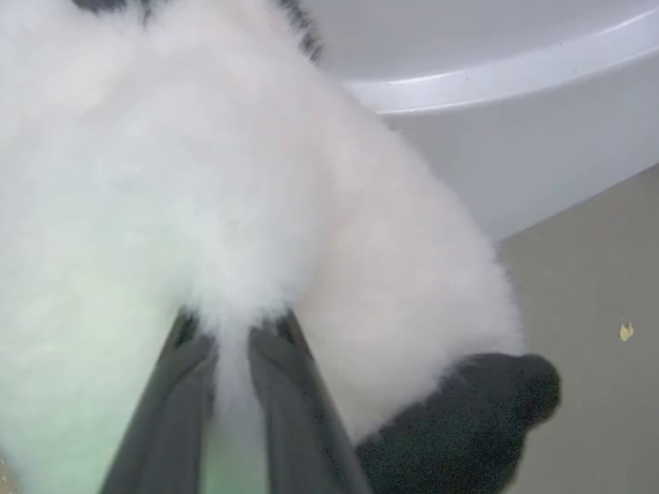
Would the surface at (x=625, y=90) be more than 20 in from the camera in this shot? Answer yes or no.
No

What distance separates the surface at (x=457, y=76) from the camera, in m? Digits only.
0.263

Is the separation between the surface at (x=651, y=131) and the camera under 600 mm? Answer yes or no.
Yes

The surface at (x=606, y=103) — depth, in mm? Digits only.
262

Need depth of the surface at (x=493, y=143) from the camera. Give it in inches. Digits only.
11.5

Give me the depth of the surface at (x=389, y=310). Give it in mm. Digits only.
100

